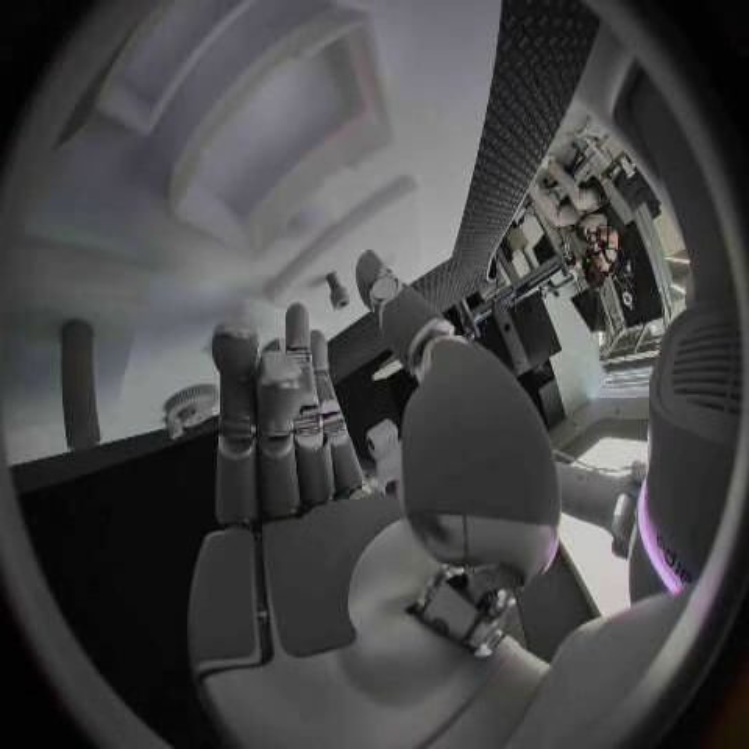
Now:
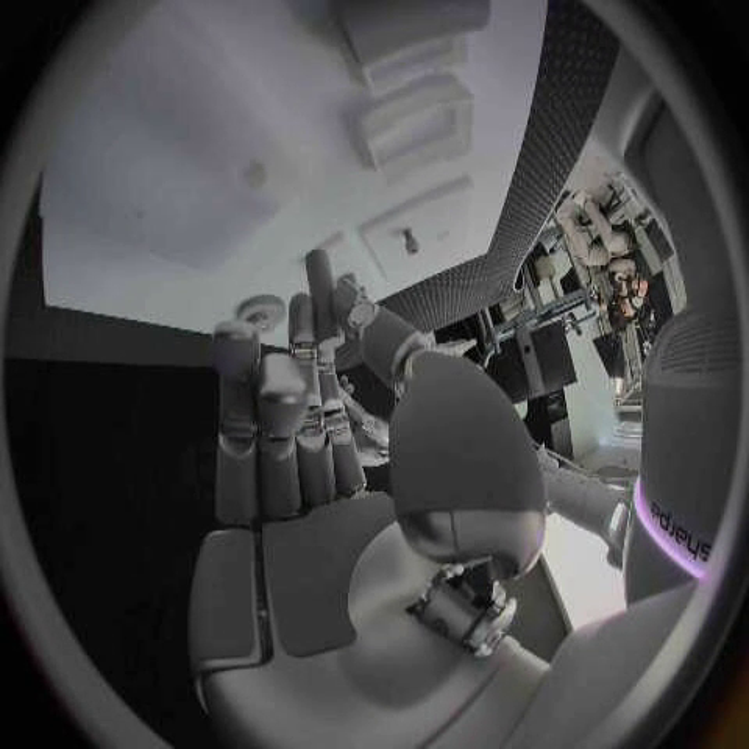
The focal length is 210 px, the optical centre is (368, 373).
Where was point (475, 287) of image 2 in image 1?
[443, 290]
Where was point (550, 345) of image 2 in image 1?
[530, 318]
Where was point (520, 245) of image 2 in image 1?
[491, 237]
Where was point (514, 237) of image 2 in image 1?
[483, 232]
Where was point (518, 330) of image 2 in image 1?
[496, 308]
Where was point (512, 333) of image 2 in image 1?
[489, 312]
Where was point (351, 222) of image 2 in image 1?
[251, 293]
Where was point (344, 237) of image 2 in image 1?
[250, 310]
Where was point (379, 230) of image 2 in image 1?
[292, 289]
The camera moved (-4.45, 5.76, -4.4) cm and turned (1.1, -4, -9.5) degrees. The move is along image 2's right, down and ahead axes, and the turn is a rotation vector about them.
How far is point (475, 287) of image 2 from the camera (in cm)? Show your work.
Same point in image 1: (443, 290)
Lens distortion: too large to triangulate
Estimated depth ≈ 42.2 cm
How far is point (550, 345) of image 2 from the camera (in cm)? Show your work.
Same point in image 1: (530, 318)
Lens distortion: too large to triangulate
Estimated depth ≈ 93.4 cm
